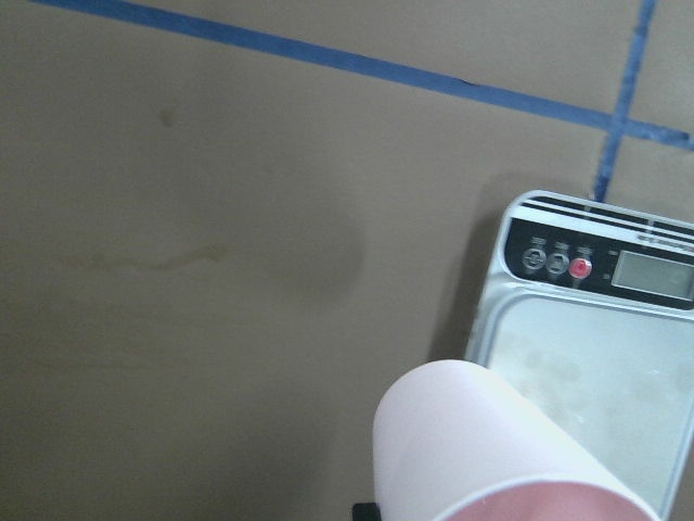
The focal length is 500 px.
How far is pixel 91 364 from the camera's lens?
0.286m

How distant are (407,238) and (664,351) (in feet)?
0.535

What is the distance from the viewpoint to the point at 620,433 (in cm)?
29.7

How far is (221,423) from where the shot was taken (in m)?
0.301

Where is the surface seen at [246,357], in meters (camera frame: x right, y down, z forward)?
(-0.059, 0.055, 0.297)

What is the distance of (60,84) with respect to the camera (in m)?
0.262

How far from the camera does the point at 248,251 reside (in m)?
0.287

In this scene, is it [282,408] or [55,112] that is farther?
[282,408]

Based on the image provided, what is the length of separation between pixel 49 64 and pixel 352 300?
20.5 cm

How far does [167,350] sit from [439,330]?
161 mm

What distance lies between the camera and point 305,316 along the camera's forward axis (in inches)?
11.71

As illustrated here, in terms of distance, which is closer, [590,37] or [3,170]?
[3,170]

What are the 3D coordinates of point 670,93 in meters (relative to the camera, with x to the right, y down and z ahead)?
(0.197, -0.103, 0.305)

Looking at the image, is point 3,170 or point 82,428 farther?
point 82,428

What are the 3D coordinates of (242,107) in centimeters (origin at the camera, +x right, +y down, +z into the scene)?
(-5.7, -8.5, 27.5)

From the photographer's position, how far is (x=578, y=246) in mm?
292

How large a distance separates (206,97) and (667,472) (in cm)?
34.9

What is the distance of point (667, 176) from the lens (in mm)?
313

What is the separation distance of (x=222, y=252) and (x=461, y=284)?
0.468ft

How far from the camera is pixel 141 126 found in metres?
0.270

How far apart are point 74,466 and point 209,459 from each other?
0.254 feet
